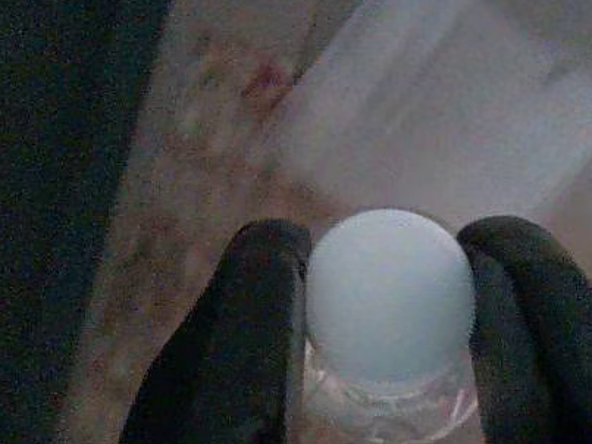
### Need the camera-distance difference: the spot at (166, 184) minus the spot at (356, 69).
It's 10.8 centimeters farther away.

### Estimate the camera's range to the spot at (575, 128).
58.1 centimeters.

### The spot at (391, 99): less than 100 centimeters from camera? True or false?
true

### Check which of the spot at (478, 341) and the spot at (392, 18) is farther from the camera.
The spot at (392, 18) is more distant.

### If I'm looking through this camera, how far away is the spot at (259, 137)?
Estimated at 71.5 centimeters.

